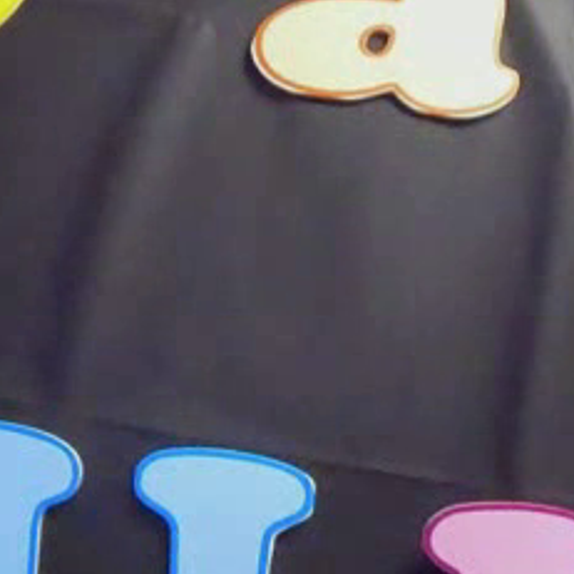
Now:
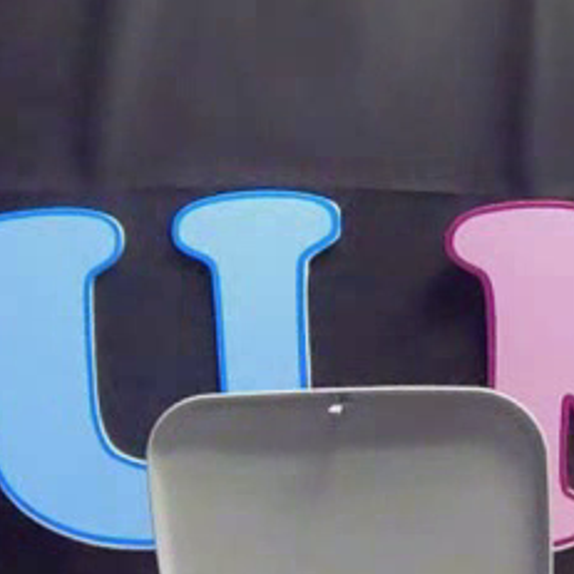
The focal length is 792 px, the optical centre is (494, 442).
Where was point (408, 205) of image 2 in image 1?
[389, 488]
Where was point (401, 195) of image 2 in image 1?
[382, 476]
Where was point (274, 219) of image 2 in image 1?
[245, 485]
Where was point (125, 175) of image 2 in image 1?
[93, 400]
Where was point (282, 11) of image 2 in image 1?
[286, 241]
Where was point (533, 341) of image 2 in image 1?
out of view
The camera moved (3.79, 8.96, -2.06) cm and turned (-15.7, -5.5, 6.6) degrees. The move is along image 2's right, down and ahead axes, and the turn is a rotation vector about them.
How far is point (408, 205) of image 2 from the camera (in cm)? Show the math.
Match in image 1: (389, 488)
Lens distortion: too large to triangulate
Depth by eye ~ 57.7 cm
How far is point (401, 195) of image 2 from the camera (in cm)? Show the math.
Match in image 1: (382, 476)
Lens distortion: too large to triangulate
Depth by eye ~ 57.5 cm
